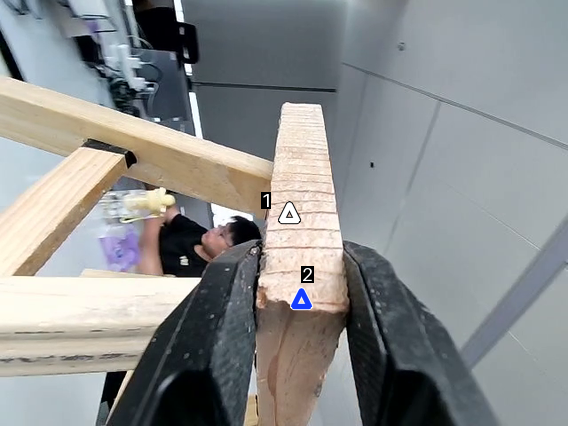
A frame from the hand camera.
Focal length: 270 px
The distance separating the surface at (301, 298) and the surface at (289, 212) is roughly 39 millimetres.
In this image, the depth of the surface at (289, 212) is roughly 105 millimetres.
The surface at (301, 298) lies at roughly 77 millimetres from the camera.
